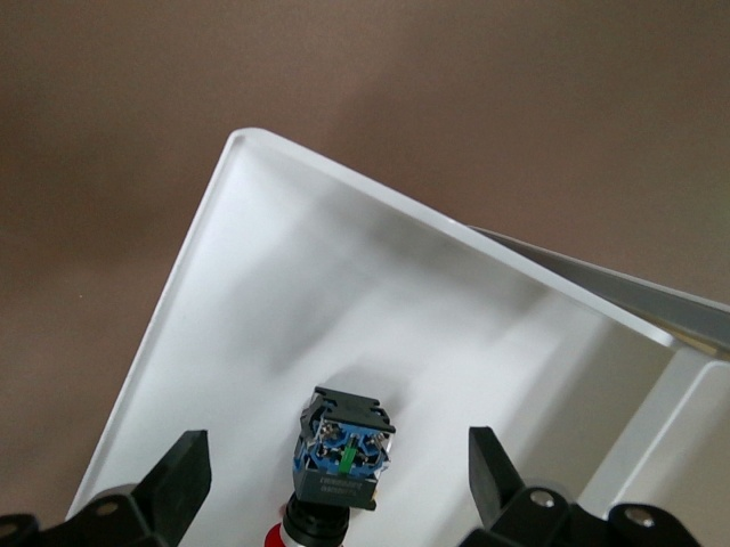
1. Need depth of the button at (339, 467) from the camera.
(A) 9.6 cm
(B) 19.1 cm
(B) 19.1 cm
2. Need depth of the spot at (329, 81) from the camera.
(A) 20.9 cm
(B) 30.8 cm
(B) 30.8 cm
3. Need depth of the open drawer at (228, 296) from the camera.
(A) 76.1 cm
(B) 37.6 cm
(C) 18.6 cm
(C) 18.6 cm
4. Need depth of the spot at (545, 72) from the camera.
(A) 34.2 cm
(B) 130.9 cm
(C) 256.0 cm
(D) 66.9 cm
(A) 34.2 cm
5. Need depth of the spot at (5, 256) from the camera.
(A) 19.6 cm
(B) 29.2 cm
(B) 29.2 cm
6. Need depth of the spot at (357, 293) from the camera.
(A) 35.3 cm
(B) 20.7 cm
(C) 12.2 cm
(B) 20.7 cm
